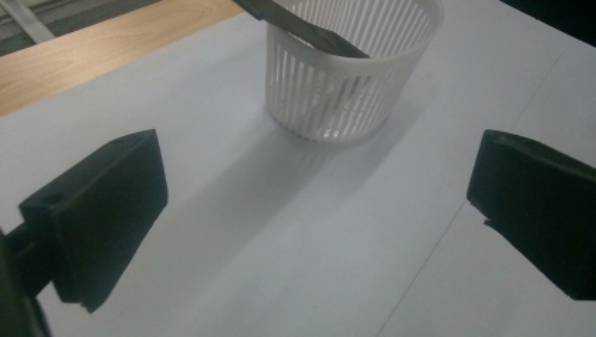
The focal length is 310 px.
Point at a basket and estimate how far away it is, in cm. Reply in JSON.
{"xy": [352, 66], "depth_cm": 17.8}
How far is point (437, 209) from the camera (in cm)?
24.0
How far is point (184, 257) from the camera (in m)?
0.194
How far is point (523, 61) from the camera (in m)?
0.370
